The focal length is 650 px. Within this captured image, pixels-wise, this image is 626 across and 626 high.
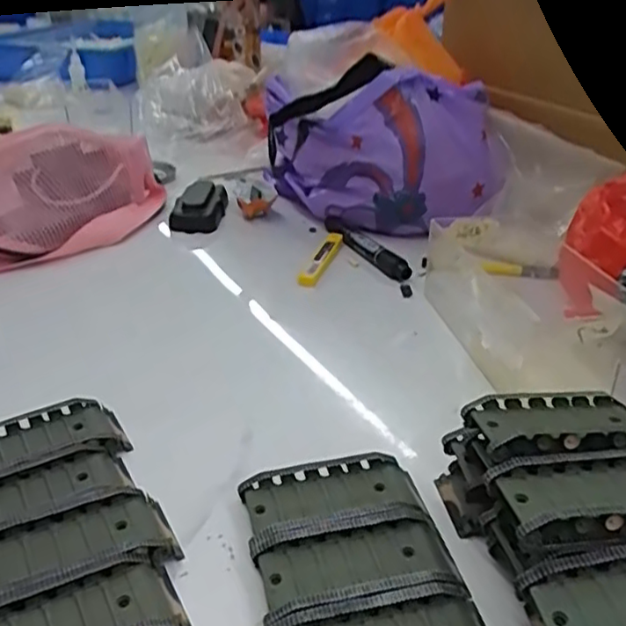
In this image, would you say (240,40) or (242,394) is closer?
(242,394)

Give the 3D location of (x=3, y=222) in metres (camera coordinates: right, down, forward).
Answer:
(-0.302, -0.088, 0.630)

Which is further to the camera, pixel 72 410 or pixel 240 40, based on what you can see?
pixel 240 40

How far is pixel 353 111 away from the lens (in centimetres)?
64.6

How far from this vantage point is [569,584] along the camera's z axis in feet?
0.862

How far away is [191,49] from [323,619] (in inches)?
37.62

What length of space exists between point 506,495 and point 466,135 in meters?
0.456

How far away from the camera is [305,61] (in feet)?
2.318

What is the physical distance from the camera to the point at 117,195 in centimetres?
69.6

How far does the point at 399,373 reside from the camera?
2.469ft

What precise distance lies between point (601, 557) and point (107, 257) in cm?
53.7

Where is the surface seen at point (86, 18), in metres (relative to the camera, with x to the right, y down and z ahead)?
(-0.757, -0.987, 2.165)

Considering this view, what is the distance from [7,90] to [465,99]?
2.456 ft

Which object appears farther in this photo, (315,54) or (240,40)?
(240,40)

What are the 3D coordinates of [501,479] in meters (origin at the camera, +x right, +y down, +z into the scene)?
(0.087, 0.077, 0.298)

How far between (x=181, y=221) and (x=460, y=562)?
1.564 feet

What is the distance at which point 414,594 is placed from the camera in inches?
11.41

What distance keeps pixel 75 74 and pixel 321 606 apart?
116.2 centimetres

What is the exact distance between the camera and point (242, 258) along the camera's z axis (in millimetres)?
707

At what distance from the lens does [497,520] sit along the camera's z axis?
316mm

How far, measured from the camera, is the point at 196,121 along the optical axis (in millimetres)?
957

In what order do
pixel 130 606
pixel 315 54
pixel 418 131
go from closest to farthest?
pixel 130 606 < pixel 418 131 < pixel 315 54

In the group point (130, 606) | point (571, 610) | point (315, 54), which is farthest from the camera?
point (315, 54)
